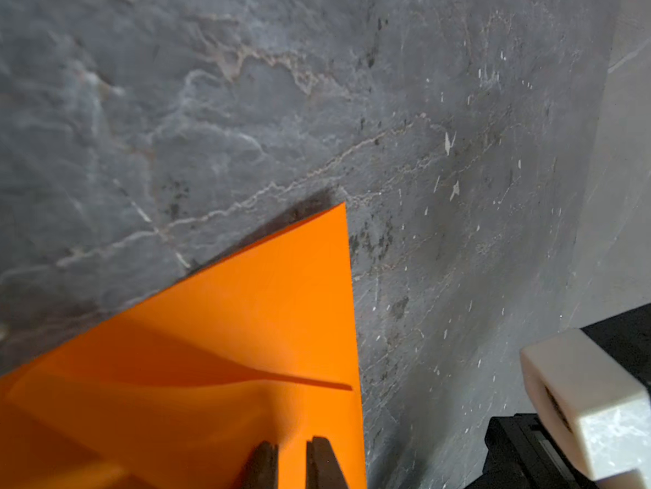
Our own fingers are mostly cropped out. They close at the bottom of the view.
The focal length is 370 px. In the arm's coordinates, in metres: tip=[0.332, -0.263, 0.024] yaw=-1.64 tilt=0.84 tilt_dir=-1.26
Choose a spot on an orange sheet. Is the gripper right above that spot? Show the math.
Orange sheet: pixel (71, 474)
Where the gripper would land: (271, 454)
Offset right in the image ≈ -0.044 m
Offset up in the image ≈ 0.019 m (measured in the arm's xy plane; from this camera angle, the point appears below the landing spot)
Image right, in the arm's axes = (cos(yaw), sin(yaw)) = (cos(-1.64), sin(-1.64)) = (-0.069, -0.998)
Image up, in the arm's axes = (-sin(yaw), cos(yaw)) = (0.998, -0.069)
Move = offset right · image right + offset up · image up = -0.044 · (-0.069, -0.998) + 0.019 · (0.998, -0.069) = (0.022, 0.043) m
Target = tip + move = (0.332, -0.263) + (0.022, 0.043) = (0.354, -0.220) m
Length of the move = √(0.022² + 0.043²) = 0.048 m
Lined up (within 0.02 m)? 0.048 ≥ 0.02, so no
